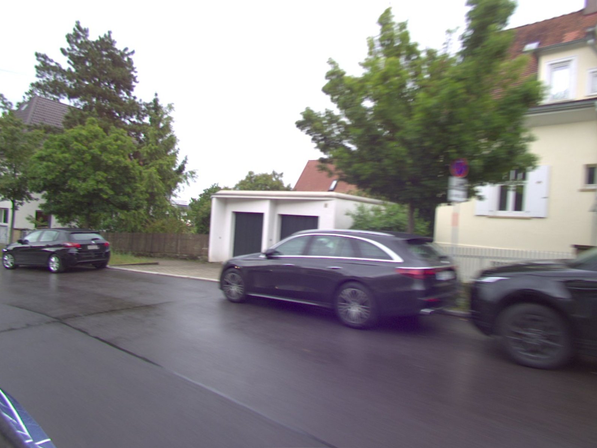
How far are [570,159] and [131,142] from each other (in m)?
16.6

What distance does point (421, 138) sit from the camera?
22.9ft

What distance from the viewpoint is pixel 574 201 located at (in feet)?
36.5

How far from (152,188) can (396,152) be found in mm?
18032

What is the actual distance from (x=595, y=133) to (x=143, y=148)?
24255 millimetres

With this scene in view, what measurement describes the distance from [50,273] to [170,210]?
10.0 m

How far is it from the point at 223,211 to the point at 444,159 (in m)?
11.9

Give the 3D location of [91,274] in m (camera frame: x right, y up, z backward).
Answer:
(-7.09, -1.67, -13.05)

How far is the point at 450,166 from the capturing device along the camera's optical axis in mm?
7779

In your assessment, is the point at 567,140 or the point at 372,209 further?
the point at 372,209

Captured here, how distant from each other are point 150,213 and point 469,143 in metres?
20.2

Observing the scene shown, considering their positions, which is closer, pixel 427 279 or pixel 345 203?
pixel 427 279

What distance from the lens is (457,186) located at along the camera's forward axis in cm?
718

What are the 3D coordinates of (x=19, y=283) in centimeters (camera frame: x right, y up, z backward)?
(-772, -159, -1060)

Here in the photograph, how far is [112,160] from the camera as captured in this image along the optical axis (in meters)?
15.7

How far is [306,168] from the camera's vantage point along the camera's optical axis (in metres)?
36.1

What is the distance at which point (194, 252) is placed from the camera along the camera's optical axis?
18114mm

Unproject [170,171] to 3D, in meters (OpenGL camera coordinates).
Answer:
(-7.71, 3.07, -22.78)

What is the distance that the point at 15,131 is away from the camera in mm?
18429

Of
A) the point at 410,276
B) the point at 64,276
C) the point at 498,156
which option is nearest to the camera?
the point at 410,276

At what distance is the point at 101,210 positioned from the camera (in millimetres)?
16242

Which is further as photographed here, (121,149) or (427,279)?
(121,149)

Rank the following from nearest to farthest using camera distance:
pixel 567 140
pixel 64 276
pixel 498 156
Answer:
pixel 498 156, pixel 567 140, pixel 64 276
